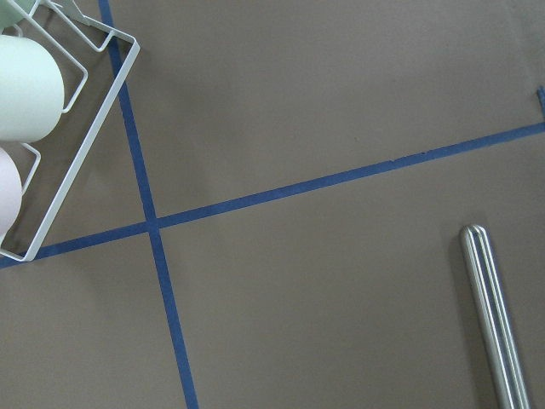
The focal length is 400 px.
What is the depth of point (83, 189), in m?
0.37
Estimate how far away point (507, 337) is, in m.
0.36
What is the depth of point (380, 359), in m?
0.36
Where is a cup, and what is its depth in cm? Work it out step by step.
Position in the image: (31, 78)
Edge pixels: (31, 40), (31, 141)
Size in the image = 141 − 40 = 101 px
Real size ≈ 7.1 cm
Depth = focal length × real size ÷ size in the image = 400 × 7.1 ÷ 101 = 28.1 cm
